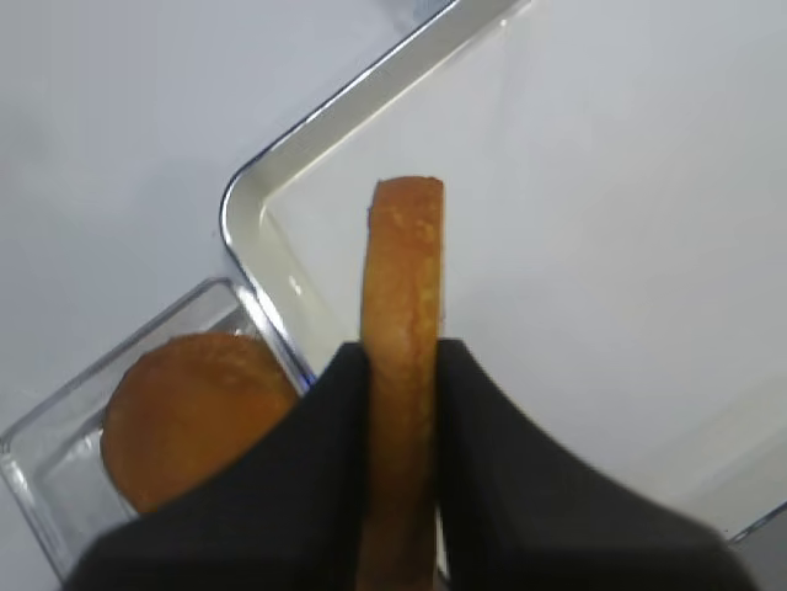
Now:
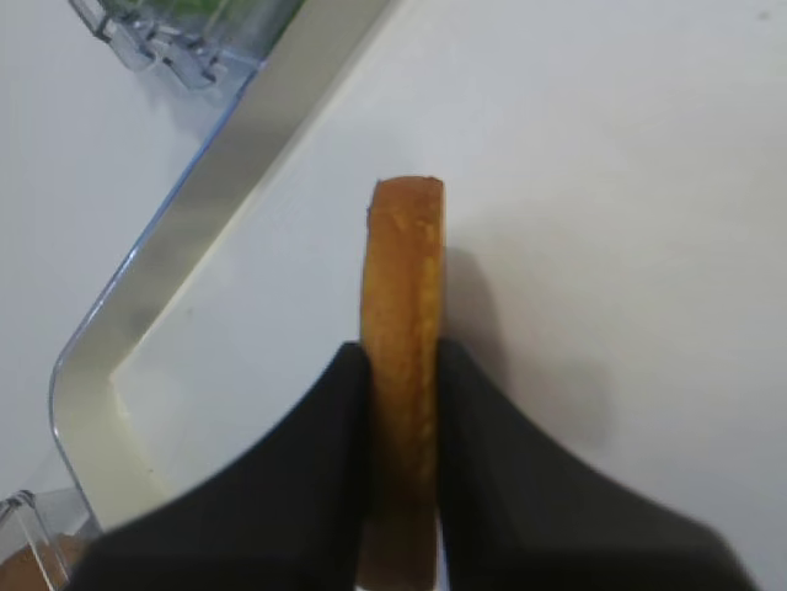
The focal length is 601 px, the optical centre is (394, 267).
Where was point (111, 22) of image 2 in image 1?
out of view
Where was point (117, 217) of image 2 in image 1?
[276, 64]
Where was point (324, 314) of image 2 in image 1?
[499, 165]
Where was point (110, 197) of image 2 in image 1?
[268, 46]
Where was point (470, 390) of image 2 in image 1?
on the gripper
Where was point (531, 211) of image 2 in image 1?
[679, 109]
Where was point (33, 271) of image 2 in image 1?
[153, 100]
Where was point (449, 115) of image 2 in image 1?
[625, 35]
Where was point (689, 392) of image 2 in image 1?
[765, 227]
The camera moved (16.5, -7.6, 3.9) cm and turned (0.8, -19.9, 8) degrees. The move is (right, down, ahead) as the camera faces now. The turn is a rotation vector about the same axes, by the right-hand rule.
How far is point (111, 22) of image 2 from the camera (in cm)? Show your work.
Match in image 1: out of view, so can't triangulate
Depth by eye ≈ 17.8 cm
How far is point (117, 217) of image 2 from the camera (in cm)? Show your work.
Match in image 1: (276, 64)
Lens distortion: small
Corrected for the turn = (276, 64) rotated by (-0.8, 19.9, -8) degrees = (460, 80)
Shift in x = 460 - 117 = 343 px
Pixels from centre = 460 - 394 = 66 px
Depth = (focal length × move right - pixels from centre × move ahead) / shift = (601 × 16.5 - 66 × 3.9) / 343 = (9916.5 - 257.4) / 343 = 9659.1 / 343 = 28.2 cm
